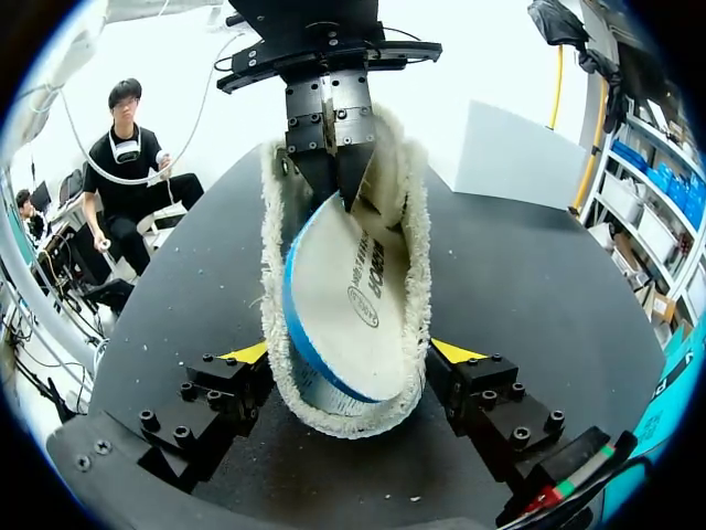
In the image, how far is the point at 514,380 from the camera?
64mm

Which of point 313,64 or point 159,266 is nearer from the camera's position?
point 313,64

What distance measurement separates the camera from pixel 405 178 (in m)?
0.109

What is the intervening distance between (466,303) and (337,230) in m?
0.118

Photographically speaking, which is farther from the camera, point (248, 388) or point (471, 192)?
point (471, 192)

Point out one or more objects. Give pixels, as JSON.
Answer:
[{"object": "insole", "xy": [343, 298]}]

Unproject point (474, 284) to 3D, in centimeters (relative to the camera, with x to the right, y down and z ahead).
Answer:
(10.0, 1.8, 17.5)

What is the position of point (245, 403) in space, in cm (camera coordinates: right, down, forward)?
(-4.1, 5.3, 6.9)

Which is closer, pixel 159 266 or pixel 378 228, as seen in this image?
pixel 378 228

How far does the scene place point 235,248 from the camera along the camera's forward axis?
202mm

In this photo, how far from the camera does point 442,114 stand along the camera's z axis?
1.009ft

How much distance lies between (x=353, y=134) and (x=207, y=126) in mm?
1671

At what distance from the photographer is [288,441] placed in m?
0.090

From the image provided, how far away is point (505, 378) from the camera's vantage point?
6.4cm

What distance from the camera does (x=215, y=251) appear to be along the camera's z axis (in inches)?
7.85

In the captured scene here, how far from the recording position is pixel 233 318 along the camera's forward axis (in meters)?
0.146

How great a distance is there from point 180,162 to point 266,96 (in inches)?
32.45

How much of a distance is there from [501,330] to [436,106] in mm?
375
